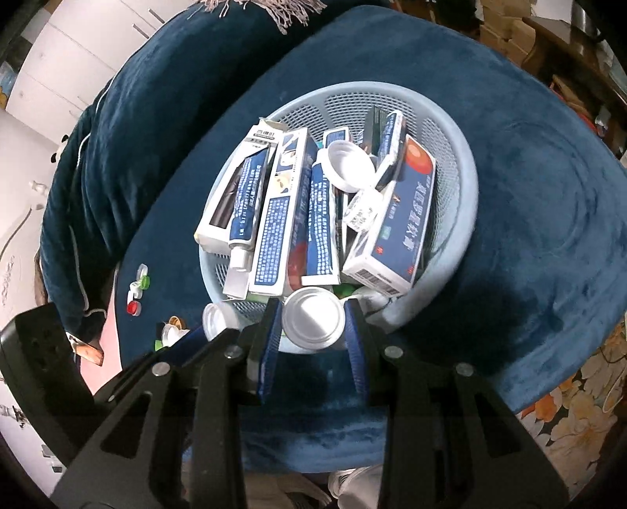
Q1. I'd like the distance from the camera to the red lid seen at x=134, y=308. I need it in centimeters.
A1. About 38.7 centimeters from the camera.

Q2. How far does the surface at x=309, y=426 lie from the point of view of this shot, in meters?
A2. Roughly 0.180 meters.

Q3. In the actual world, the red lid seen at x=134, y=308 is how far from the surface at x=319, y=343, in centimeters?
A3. They're about 46.3 centimeters apart.

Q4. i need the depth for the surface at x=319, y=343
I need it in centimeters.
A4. Roughly 11.7 centimeters.

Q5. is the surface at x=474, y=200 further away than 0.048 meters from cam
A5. yes

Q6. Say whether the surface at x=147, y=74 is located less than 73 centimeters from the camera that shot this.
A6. yes

